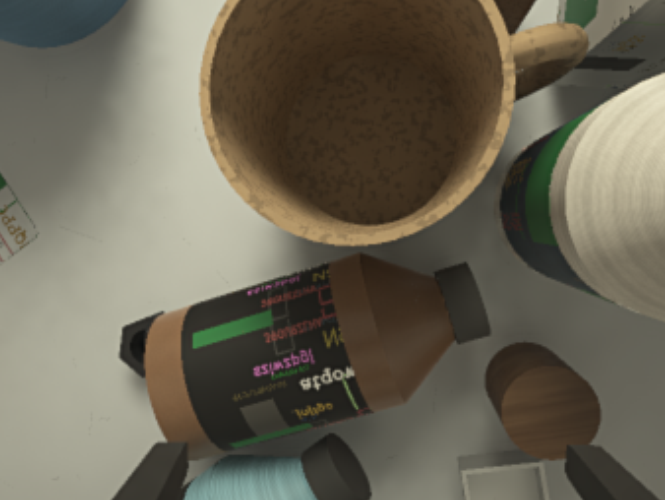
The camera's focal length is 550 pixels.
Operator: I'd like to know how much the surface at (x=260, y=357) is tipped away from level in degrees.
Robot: ~13 degrees
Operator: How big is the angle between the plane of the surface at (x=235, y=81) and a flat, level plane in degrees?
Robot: ~90 degrees
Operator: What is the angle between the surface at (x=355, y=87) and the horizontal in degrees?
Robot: ~0 degrees
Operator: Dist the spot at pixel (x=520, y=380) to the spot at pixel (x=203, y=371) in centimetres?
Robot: ~11.8 centimeters
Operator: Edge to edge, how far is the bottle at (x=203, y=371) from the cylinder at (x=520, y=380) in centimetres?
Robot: ~1.7 centimeters
